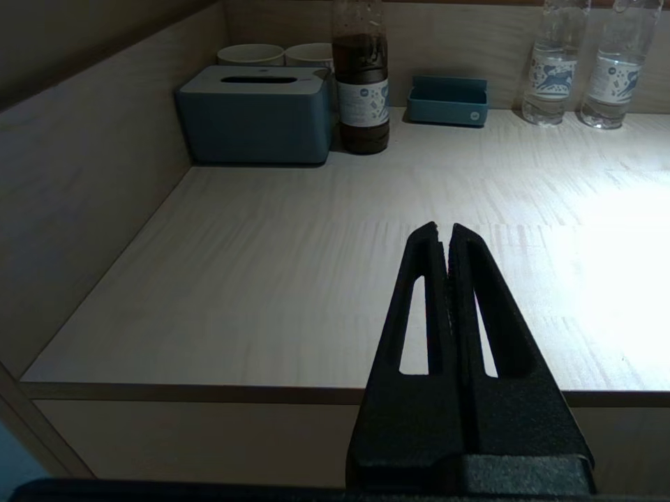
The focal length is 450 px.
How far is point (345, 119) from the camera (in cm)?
56.3
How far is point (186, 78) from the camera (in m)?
0.534
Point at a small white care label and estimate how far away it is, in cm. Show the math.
Position in the image: (363, 98)
Opposite edges: (339, 104), (386, 103)
Apparent size = √((386 - 339)² + (104 - 103)²) = 47 px
Actual size ≈ 5.8 cm
Distance from the camera = focal length × actual size / apparent size = 450 × 5.8 / 47 = 55.5 cm
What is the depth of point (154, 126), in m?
0.470
